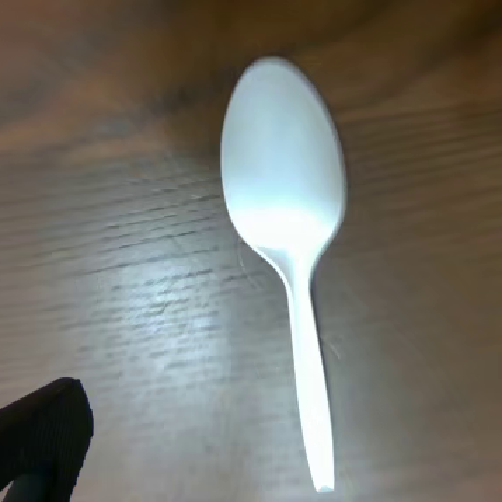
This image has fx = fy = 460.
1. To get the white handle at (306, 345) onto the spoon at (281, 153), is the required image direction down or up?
Up
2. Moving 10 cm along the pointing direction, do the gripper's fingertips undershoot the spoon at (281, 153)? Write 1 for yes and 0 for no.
0
